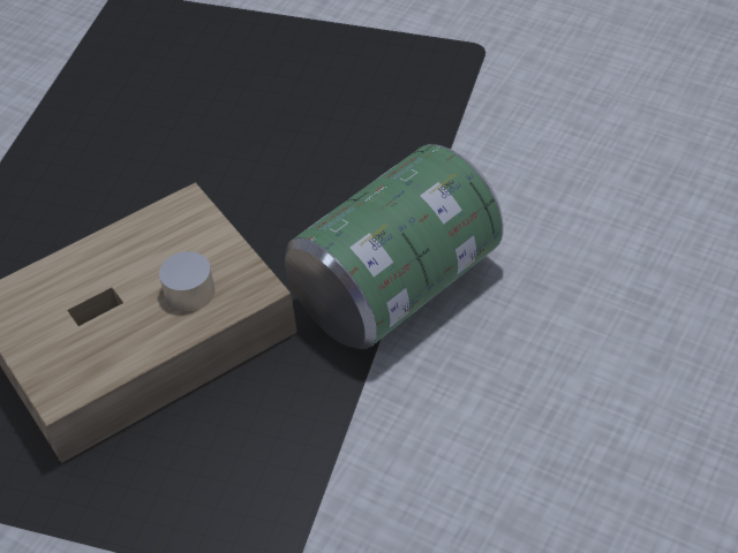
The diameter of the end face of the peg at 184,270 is 0.028 meters.
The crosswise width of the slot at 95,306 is 0.015 meters.
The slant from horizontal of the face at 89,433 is 90°.
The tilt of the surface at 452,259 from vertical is 11°.
